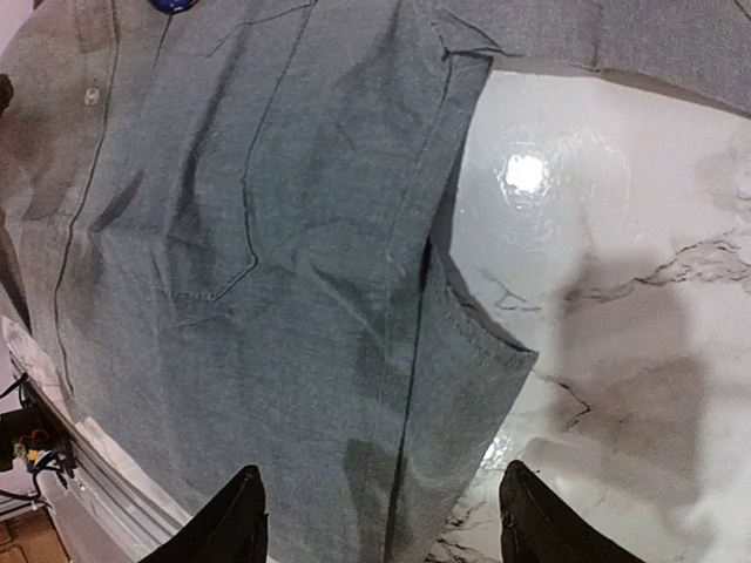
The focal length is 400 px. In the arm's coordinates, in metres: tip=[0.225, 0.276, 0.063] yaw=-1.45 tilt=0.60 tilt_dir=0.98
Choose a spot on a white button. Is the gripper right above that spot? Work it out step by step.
White button: at (92, 94)
Spot straight below the gripper: (419, 446)
Offset right in the picture: about -0.205 m
Offset up in the picture: about 0.168 m
Picture right, in the arm's axes = (cos(yaw), sin(yaw)) = (cos(-1.45), sin(-1.45)) = (0.121, -0.993)
Picture up, in the arm's axes = (-sin(yaw), cos(yaw)) = (0.993, 0.121)
Move = offset right * picture right + offset up * picture up = -0.205 * (0.121, -0.993) + 0.168 * (0.993, 0.121) = (0.142, 0.224) m
Target = tip + move = (0.225, 0.276) + (0.142, 0.224) = (0.367, 0.500) m
Length of the move = sqrt(0.142^2 + 0.224^2) = 0.265 m
Lined up (within 0.02 m)? 0.265 >= 0.02, so no
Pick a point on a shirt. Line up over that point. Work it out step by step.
Shirt: at (225, 170)
Spot straight below the gripper: (419, 446)
Offset right in the picture: about -0.070 m
Offset up in the picture: about 0.091 m
Picture right, in the arm's axes = (cos(yaw), sin(yaw)) = (cos(-1.45), sin(-1.45)) = (0.121, -0.993)
Picture up, in the arm's axes = (-sin(yaw), cos(yaw)) = (0.993, 0.121)
Move = offset right * picture right + offset up * picture up = -0.070 * (0.121, -0.993) + 0.091 * (0.993, 0.121) = (0.082, 0.081) m
Target = tip + move = (0.225, 0.276) + (0.082, 0.081) = (0.307, 0.357) m
Length of the move = sqrt(0.082^2 + 0.081^2) = 0.115 m
Already lined up (within 0.02 m)? 0.115 >= 0.02, so no
